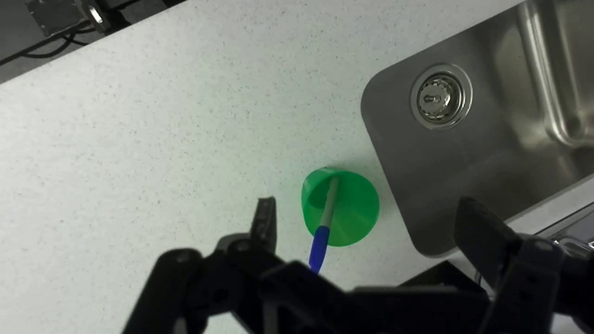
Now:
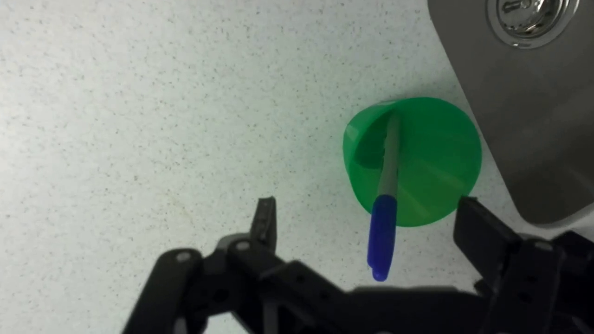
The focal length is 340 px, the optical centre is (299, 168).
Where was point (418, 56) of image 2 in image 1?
[353, 139]
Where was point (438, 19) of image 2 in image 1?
[366, 119]
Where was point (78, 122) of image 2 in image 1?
[126, 160]
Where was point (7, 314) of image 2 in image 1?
[42, 295]
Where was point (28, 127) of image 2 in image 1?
[90, 161]
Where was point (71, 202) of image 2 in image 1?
[109, 215]
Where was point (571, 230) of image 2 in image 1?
[447, 260]
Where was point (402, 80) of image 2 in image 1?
[342, 153]
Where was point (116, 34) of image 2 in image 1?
[162, 108]
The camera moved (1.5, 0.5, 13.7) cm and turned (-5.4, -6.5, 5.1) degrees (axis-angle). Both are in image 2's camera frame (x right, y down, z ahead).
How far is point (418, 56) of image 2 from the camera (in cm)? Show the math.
Match in image 1: (353, 139)
Lens distortion: small
Corrected for the turn = (353, 139) rotated by (5.4, 6.5, -5.1) degrees = (390, 99)
Shift in y = 99 - 56 = 43 px
Pixels from centre = 99 - 168 = -69 px
Depth = (focal length * move down - pixels from centre * move ahead) / shift = (340 * 0.5 - (-69) * 13.7) / 43 = (170 - (-945.3)) / 43 = 1115.3 / 43 = 25.9 cm
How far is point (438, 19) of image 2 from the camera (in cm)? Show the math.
Match in image 1: (366, 119)
Lens distortion: small
Corrected for the turn = (366, 119) rotated by (5.4, 6.5, -5.1) degrees = (402, 76)
Shift in y = 76 - 19 = 57 px
Pixels from centre = 76 - 168 = -92 px
Depth = (focal length * move down - pixels from centre * move ahead) / shift = (340 * 0.5 - (-92) * 13.7) / 57 = (170 - (-1260.4)) / 57 = 1430.4 / 57 = 25.1 cm
